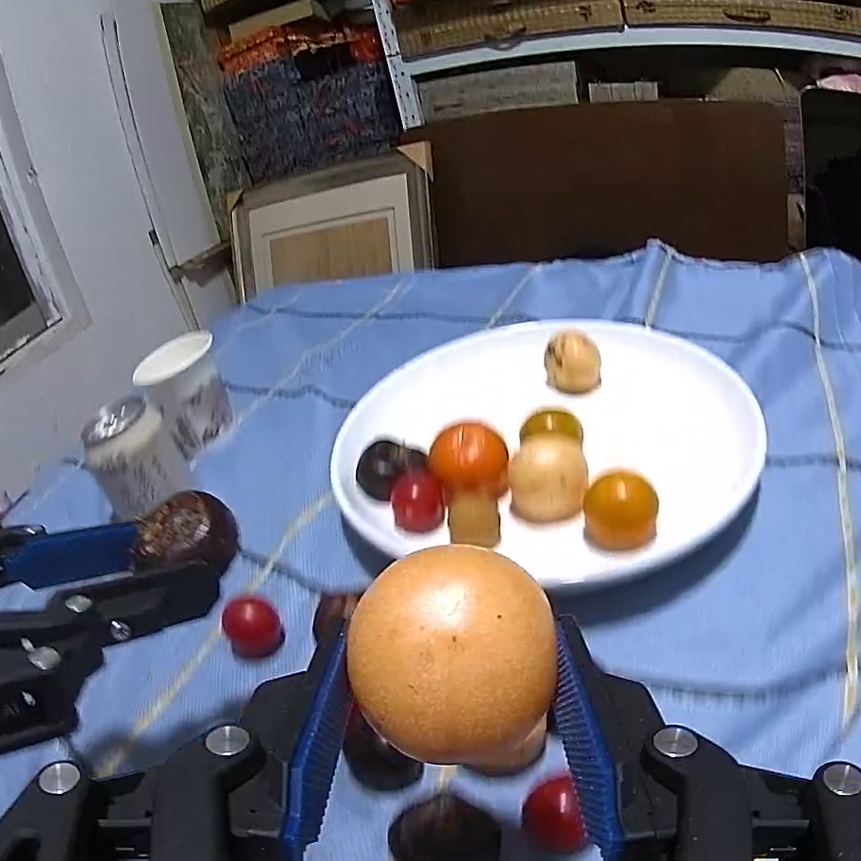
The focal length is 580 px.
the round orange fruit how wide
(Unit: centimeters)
3.9 centimetres
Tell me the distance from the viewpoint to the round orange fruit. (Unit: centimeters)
9.8 centimetres
